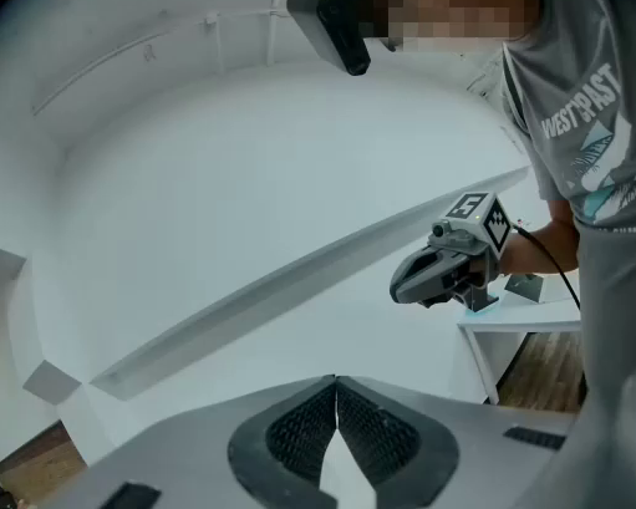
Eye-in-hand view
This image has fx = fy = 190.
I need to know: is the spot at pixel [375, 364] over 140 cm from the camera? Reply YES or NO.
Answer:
NO
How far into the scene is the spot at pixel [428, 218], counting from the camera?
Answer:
103.0 cm
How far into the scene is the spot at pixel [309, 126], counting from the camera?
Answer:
77.8 cm
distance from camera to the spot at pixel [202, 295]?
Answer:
59.6 cm
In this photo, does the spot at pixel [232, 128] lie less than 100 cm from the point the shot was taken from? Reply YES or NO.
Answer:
YES
